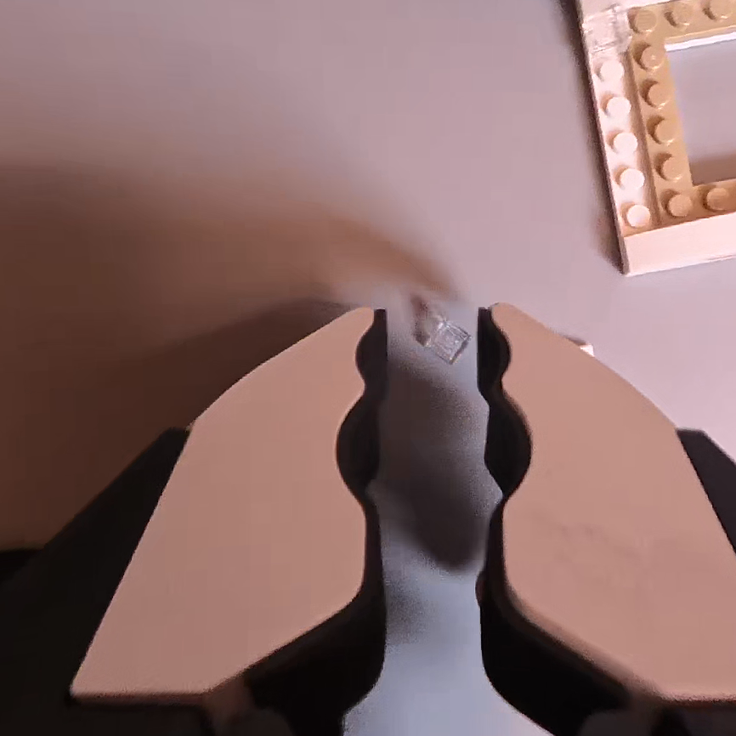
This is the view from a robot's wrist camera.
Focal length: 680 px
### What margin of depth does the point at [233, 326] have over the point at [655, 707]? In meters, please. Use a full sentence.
Relative to the point at [655, 707], the point at [233, 326] is further back by 0.100 metres.

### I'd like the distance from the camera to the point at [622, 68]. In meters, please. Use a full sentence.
From the lens, the point at [622, 68] is about 0.145 metres away.

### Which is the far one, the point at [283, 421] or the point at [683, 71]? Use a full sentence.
Out of the point at [283, 421] and the point at [683, 71], the one further from the camera is the point at [683, 71].

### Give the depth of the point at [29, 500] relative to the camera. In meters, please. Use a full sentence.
The distance between the lens and the point at [29, 500] is 0.167 metres.

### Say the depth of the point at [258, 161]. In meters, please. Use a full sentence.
Seen from the camera, the point at [258, 161] lies at a depth of 0.160 metres.

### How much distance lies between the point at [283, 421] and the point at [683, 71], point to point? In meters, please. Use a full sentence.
The point at [283, 421] and the point at [683, 71] are 0.121 metres apart.

